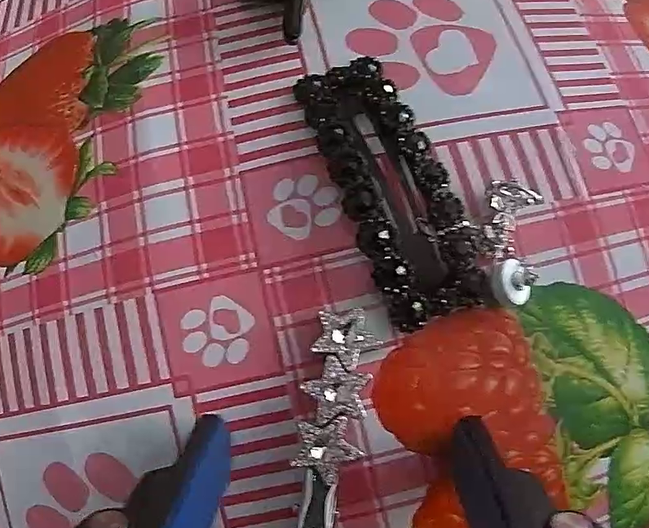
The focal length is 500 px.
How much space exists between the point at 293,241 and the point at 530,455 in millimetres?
87

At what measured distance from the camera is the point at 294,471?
0.398 feet

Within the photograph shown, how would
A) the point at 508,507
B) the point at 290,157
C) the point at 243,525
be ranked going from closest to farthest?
the point at 508,507, the point at 243,525, the point at 290,157

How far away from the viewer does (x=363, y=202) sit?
0.423ft

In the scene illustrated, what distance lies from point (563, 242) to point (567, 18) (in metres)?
0.089

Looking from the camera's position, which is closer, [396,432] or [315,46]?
[396,432]

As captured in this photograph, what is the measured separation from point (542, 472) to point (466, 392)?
0.032 m

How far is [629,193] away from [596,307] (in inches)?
1.58

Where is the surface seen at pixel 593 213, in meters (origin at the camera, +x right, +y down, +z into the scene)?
(0.081, -0.016, 0.135)

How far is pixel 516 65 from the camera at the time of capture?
0.484ft

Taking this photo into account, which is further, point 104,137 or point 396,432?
point 104,137

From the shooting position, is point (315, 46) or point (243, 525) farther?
point (315, 46)

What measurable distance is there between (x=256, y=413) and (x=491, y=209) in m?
0.084

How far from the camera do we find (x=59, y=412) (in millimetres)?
125

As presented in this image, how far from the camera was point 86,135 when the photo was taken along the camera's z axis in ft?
0.475

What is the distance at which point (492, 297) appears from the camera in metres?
0.127

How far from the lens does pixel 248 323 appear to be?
5.12 inches

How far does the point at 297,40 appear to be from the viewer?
150mm

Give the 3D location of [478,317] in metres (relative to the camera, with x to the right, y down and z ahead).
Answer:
(0.041, 0.014, 0.129)

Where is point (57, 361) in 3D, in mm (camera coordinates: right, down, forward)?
(-77, 27, 128)

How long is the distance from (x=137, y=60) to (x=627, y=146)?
0.163 m

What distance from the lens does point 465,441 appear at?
0.105 meters

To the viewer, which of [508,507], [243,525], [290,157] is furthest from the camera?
[290,157]
